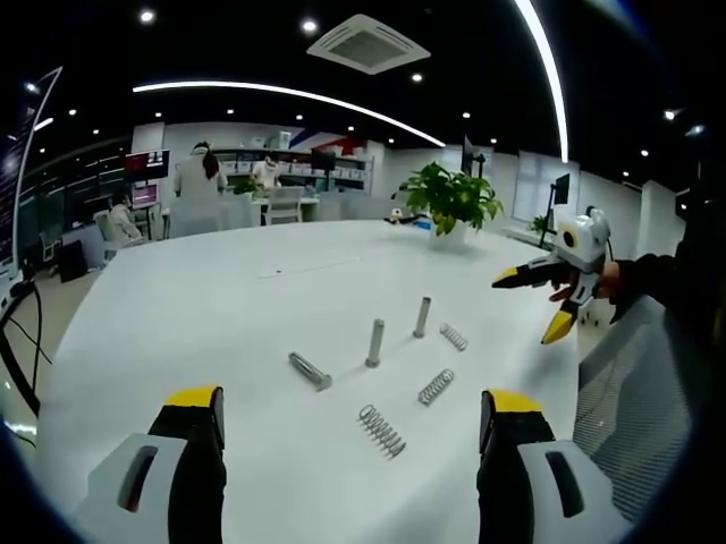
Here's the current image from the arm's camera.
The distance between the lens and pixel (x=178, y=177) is 1.668 m.
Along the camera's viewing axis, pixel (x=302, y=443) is 0.160 m out.
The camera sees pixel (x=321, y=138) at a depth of 5.623 m.
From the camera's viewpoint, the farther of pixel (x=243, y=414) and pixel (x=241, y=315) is pixel (x=241, y=315).
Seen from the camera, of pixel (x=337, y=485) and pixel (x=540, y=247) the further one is pixel (x=540, y=247).
